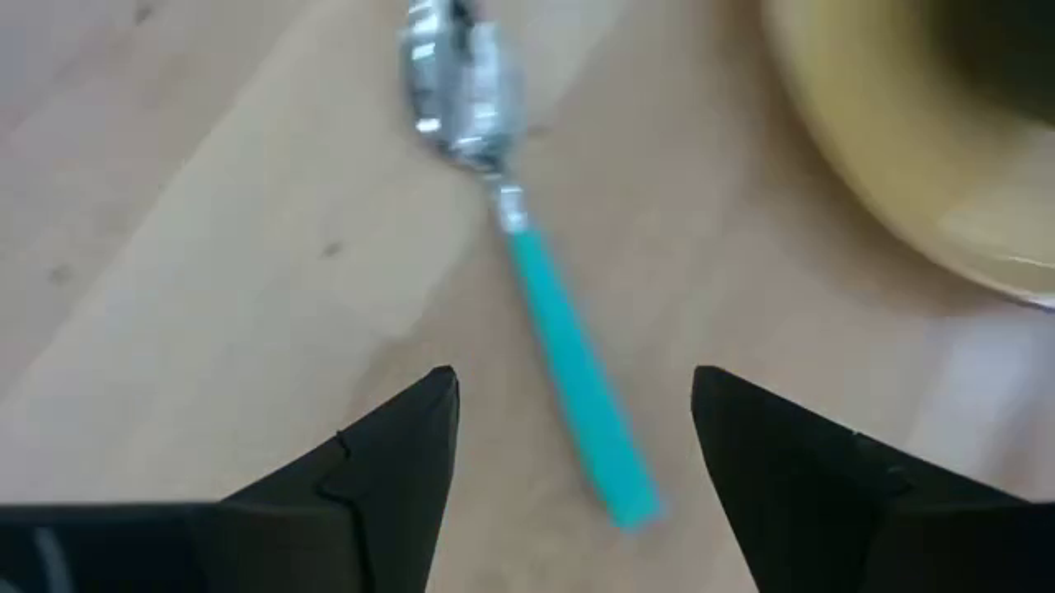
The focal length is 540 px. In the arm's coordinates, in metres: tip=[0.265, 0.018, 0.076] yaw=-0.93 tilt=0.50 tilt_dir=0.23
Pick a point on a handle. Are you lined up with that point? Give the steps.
Handle: at (574, 387)
Spot straight below the gripper: (507, 379)
Offset right in the image ≈ 0.025 m
Offset up in the image ≈ -0.004 m
Image right, in the arm's axes = (cos(yaw), sin(yaw)) = (cos(-0.93), sin(-0.93)) = (0.598, -0.802)
Image up, in the arm's axes = (-sin(yaw), cos(yaw)) = (0.802, 0.598)
Move = offset right × image right + offset up × image up = 0.025 × (0.598, -0.802) + (-0.004) × (0.802, 0.598) = (0.012, -0.022) m
Goal = tip + move = (0.265, 0.018) + (0.012, -0.022) = (0.277, -0.004) m
Distance to move = √(0.012² + (-0.022)²) = 0.025 m
Lined up (within 0.02 m)? 0.025 ≥ 0.02, so no
